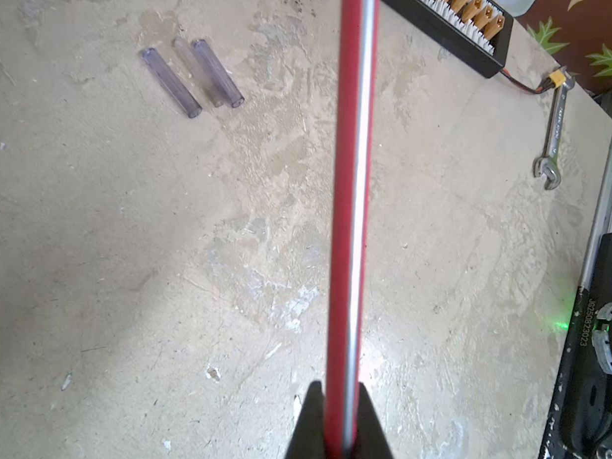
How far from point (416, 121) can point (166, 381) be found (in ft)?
0.830

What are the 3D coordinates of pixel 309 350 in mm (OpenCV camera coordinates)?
(4, 73, 220)

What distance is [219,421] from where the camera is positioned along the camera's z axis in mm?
200

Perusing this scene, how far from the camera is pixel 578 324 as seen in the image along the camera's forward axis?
0.948 feet

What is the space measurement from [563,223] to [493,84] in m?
0.146

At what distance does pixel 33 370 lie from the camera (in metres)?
0.182

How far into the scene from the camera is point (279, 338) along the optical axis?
0.217 meters

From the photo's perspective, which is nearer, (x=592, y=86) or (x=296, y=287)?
(x=296, y=287)

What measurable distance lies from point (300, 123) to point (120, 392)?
0.622ft

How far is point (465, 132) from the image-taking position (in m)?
0.291

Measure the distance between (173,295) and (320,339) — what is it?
95 mm

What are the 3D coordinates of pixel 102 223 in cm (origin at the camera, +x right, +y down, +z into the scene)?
(-11.4, -0.4, 20.1)

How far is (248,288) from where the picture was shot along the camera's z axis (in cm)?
21.7

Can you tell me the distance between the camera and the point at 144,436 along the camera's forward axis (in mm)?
190

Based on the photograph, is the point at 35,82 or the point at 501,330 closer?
the point at 35,82

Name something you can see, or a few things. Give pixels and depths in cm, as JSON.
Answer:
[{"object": "wrench", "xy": [554, 136], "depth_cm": 31.8}, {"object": "black connector board", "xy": [449, 2], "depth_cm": 29.2}]

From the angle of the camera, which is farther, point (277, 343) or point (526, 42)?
point (526, 42)

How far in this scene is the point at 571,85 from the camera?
337 mm
